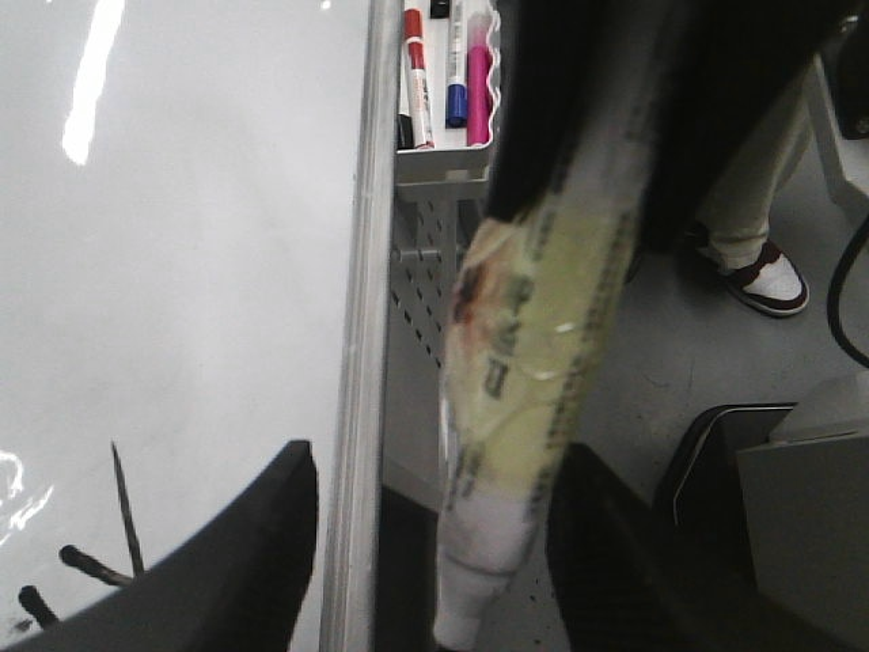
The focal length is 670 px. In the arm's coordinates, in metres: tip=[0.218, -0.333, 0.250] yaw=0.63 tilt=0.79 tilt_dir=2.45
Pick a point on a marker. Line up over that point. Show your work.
Marker: at (417, 87)
Going straight down, the gripper lands at: (433, 489)
Error right in the image ≈ -0.078 m
Error up in the image ≈ 0.336 m
Image right, in the arm's axes = (cos(yaw), sin(yaw)) = (cos(0.63), sin(0.63)) = (0.808, 0.589)
Image up, in the arm's axes = (-sin(yaw), cos(yaw)) = (-0.589, 0.808)
Move = error right × image right + error up × image up = -0.078 × (0.808, 0.589) + 0.336 × (-0.589, 0.808) = (-0.261, 0.226) m
Goal = tip + move = (0.218, -0.333) + (-0.261, 0.226) = (-0.043, -0.107) m
Length of the move = √((-0.261)² + 0.226²) = 0.345 m
Already lined up (within 0.02 m)? 0.345 ≥ 0.02, so no
